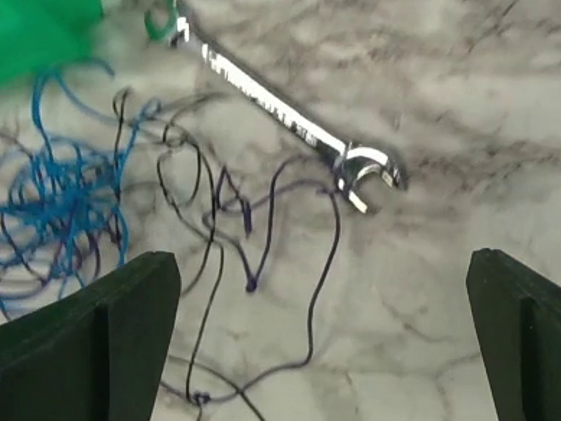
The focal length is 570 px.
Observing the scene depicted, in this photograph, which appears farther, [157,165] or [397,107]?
[157,165]

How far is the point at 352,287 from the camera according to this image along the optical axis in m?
0.25

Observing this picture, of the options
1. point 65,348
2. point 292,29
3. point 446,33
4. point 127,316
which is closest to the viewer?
point 65,348

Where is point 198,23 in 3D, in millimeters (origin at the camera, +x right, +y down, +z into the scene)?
(-38, -88, 270)

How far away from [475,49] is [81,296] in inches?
6.68

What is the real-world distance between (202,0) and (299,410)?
0.20 m

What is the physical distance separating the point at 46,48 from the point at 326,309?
0.17 metres

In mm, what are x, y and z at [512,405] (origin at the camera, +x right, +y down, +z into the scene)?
(47, 39, 111)

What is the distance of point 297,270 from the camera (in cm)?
26.1

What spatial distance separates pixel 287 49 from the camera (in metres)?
0.25

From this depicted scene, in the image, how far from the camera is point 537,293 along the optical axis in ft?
0.33

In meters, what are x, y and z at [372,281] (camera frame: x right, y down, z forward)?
(0.040, 0.031, 0.244)

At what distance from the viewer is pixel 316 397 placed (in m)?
0.26

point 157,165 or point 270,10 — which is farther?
point 157,165

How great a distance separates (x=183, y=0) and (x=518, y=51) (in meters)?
0.16

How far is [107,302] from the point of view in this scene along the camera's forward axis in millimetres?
109

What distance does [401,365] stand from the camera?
0.795 feet

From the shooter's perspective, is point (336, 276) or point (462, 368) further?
point (336, 276)

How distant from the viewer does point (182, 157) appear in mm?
284

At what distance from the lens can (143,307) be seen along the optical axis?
12.5 centimetres

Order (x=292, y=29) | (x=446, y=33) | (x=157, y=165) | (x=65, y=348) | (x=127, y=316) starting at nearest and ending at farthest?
(x=65, y=348) → (x=127, y=316) → (x=446, y=33) → (x=292, y=29) → (x=157, y=165)

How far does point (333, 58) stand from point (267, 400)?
16.3 cm

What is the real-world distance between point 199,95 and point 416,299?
0.453ft
